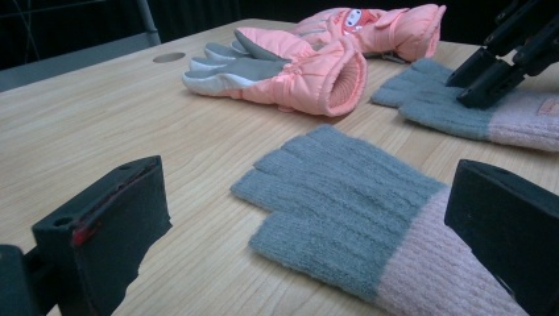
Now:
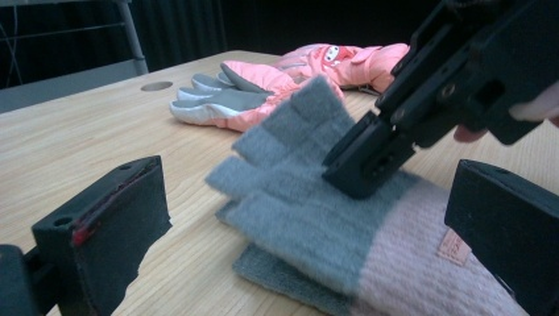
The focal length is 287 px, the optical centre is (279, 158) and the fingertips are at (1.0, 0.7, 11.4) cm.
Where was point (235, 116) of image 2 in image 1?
[250, 86]
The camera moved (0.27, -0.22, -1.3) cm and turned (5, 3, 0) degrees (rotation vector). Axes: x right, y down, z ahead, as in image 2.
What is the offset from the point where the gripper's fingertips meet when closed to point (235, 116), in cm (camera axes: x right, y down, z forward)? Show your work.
In image 1: (250, 86)
Lens distortion: small
Without the rotation = (250, 86) rotated by (-5, -3, 0) degrees = (235, 112)
Disparity in y = 112 - 116 = -4 px, too small to triangulate
Depth: about 28.7 cm
Right of the camera = (x - centre x) * depth / focal length = (235 - 279) * 28.7 / 287 = -4.4 cm
Down from the camera = (y - centre y) * depth / focal length = (116 - 158) * 28.7 / 287 = -4.2 cm
From the fingertips = (right, down, depth) - fingertips = (-4.4, -4.2, 28.7) - (1.0, 0.7, 11.4) = (-5.4, -4.9, 17.3) cm
Between the fingers? no
